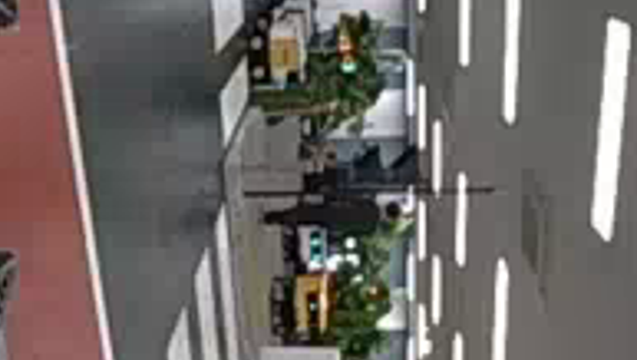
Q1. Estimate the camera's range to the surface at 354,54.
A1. 1007 cm.

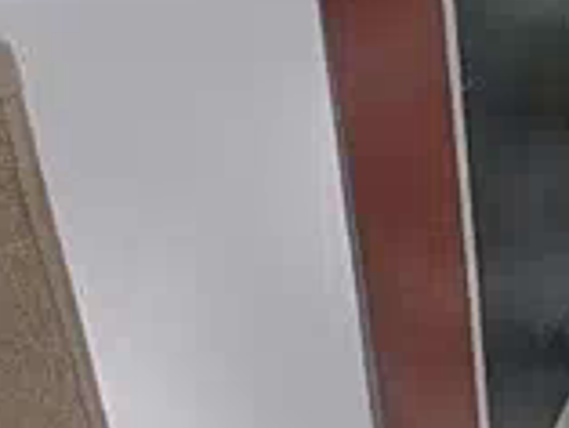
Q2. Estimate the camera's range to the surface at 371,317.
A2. 251 cm.

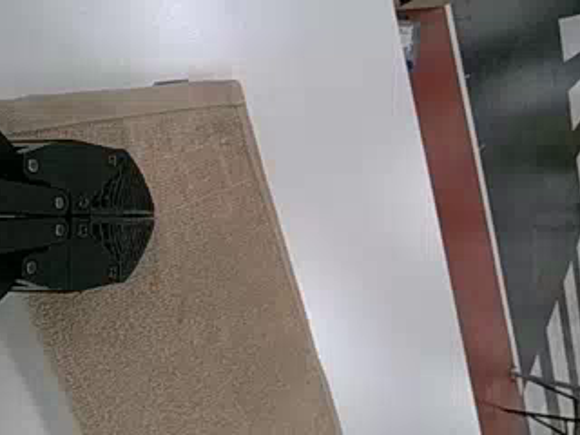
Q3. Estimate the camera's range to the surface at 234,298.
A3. 26 cm.

